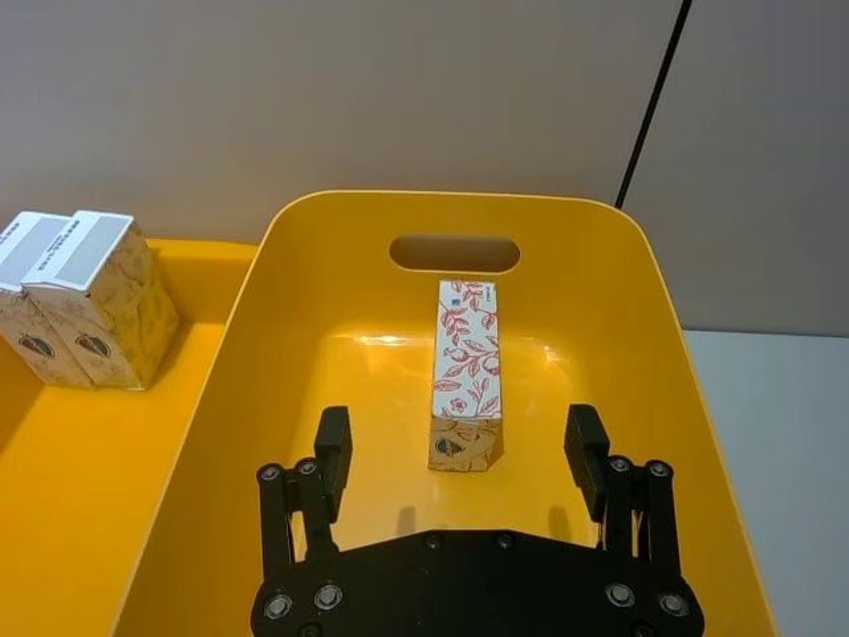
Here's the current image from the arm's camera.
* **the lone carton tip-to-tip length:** 114 mm
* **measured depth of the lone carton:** 291 mm
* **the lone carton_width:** 36 mm
